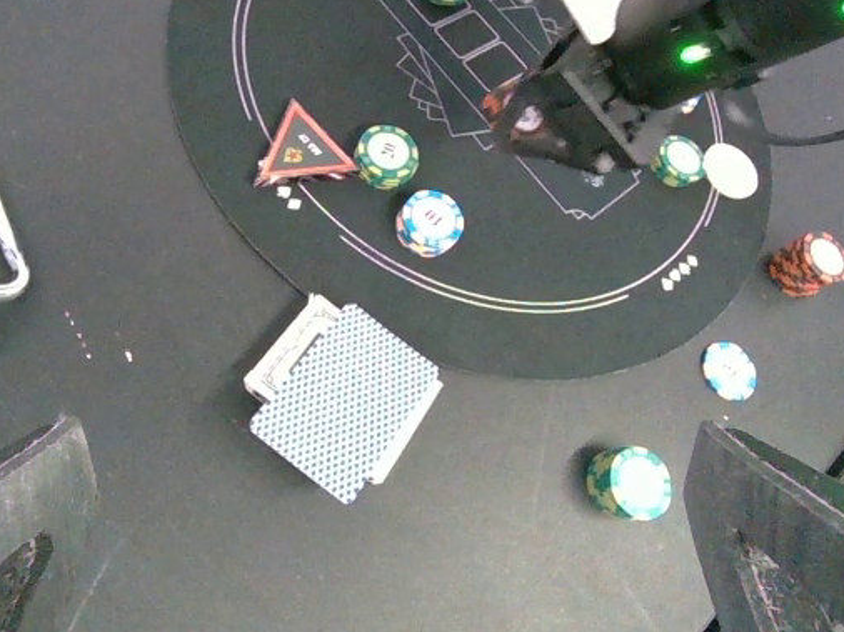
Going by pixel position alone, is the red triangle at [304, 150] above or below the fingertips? Above
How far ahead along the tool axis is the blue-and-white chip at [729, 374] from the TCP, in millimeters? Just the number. 290
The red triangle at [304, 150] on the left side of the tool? Yes
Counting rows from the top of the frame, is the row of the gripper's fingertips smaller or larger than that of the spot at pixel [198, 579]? Smaller
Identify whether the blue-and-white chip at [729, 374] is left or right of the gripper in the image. right
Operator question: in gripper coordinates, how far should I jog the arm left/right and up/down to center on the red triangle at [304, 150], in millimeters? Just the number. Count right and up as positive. (-58, -60)
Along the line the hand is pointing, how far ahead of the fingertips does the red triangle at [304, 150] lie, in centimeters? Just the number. 33.3
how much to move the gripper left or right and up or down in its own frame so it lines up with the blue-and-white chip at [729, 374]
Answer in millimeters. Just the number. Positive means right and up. (229, -203)
